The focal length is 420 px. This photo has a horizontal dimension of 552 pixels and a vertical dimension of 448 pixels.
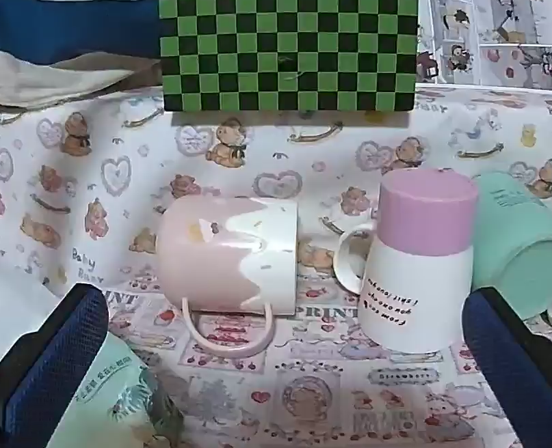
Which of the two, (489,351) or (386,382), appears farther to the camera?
(386,382)

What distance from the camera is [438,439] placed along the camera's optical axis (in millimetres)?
191

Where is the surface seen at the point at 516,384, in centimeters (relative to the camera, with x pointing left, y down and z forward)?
(-5.2, 3.7, 7.7)

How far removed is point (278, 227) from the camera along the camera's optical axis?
26.5 centimetres

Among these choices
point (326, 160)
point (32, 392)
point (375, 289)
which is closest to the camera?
point (32, 392)

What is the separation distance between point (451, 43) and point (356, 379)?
31.7 cm

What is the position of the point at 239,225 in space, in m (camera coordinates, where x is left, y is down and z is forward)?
(0.023, 0.001, 0.266)

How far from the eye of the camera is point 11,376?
6.9cm

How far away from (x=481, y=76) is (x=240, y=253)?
0.292 metres

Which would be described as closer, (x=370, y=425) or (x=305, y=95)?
(x=370, y=425)

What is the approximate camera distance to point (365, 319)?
278 mm

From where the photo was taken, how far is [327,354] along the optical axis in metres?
0.263

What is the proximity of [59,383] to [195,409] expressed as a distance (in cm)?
15.3

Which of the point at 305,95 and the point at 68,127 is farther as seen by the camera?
the point at 68,127

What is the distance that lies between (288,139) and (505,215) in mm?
163

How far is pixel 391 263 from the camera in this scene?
24.8 centimetres

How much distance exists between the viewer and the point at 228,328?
0.918ft

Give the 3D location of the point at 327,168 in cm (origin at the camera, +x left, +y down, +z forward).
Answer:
(-3.7, -4.0, 30.4)

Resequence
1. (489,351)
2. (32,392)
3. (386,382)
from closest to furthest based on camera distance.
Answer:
(32,392)
(489,351)
(386,382)

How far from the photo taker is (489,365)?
0.091m

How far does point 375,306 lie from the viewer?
0.265 m

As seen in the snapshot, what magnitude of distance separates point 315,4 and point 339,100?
6.6cm

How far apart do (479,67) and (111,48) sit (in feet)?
1.144
